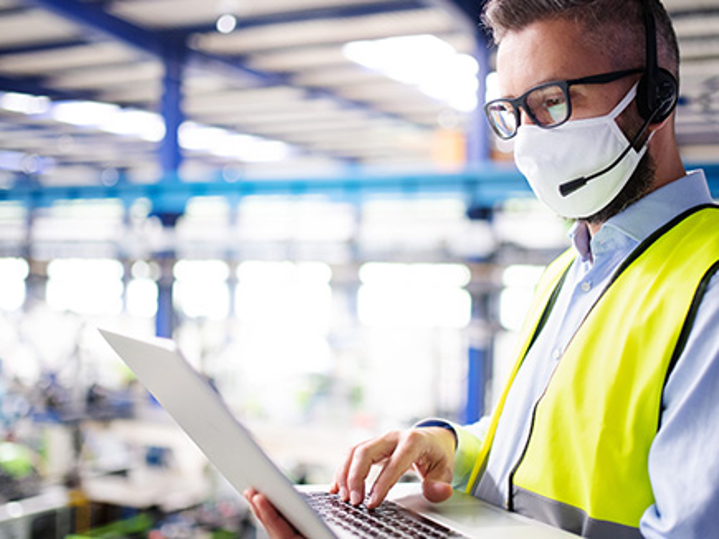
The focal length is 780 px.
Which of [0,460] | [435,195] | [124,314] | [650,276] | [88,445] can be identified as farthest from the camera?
[124,314]

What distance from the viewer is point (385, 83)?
9635 millimetres

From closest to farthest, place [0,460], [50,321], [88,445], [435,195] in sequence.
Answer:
[435,195], [0,460], [88,445], [50,321]

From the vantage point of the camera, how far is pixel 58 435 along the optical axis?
9132mm

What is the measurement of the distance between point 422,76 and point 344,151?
5.25 m

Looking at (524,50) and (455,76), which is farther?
(455,76)

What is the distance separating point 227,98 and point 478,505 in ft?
32.6

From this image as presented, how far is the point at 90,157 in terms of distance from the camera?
15190 mm

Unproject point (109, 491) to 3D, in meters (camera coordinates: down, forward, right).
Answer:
(2.23, 7.89, -2.50)

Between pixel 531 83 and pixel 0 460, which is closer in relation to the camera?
pixel 531 83

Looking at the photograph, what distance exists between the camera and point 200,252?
24.5 ft

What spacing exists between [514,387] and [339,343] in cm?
1310

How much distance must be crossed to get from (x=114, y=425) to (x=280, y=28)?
16.4ft

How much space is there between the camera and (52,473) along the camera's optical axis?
8644mm

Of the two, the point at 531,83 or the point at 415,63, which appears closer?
the point at 531,83

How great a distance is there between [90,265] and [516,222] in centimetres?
825

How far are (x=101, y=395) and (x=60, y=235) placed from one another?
5.19m

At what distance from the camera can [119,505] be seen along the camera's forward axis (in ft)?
26.1

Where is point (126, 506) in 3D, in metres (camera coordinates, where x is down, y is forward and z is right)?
(2.54, 8.40, -2.49)

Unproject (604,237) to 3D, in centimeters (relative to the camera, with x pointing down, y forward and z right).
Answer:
(-5, 127, 40)

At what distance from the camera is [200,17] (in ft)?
25.9

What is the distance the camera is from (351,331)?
14966mm

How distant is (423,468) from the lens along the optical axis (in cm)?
137
